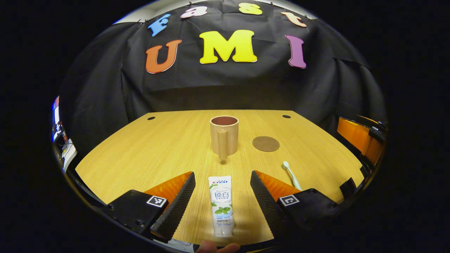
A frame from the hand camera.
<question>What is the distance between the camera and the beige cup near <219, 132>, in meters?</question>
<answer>0.238 m.</answer>
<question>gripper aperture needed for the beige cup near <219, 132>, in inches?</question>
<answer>2.6 in.</answer>
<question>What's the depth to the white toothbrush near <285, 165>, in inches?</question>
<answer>9.1 in.</answer>
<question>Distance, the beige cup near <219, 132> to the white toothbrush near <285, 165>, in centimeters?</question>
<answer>18.4 cm.</answer>
